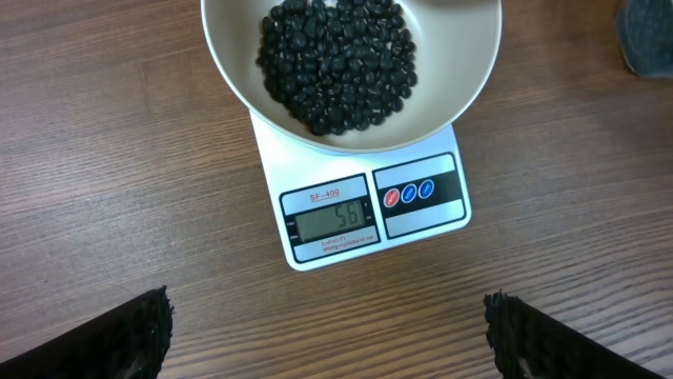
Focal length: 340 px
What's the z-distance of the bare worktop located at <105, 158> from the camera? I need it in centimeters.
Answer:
about 26.6 centimeters
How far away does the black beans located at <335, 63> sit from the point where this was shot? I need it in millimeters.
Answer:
about 240 millimeters
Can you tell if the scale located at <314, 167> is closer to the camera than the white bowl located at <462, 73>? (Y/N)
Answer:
N
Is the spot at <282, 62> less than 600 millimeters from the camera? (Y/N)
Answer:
Y
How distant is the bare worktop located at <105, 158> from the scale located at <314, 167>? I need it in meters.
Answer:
about 0.166 meters
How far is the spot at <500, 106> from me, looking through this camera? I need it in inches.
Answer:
about 11.8 inches
